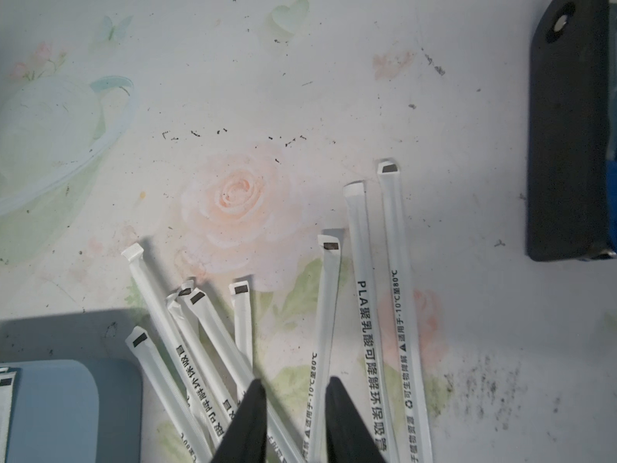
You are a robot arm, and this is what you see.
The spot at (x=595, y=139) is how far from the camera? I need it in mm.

Approx. 157 mm

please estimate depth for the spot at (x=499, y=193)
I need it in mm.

Approx. 184 mm

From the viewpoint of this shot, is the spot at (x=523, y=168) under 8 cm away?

Nope

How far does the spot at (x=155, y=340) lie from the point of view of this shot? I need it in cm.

Approx. 19 cm

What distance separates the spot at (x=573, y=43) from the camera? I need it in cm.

Approx. 17 cm

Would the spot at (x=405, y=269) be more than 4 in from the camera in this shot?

Yep

